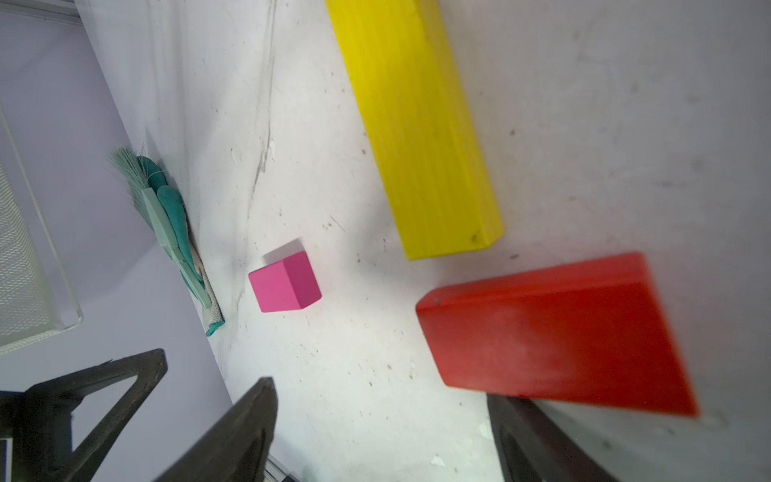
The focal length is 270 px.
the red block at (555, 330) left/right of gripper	right
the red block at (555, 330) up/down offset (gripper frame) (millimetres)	40 up
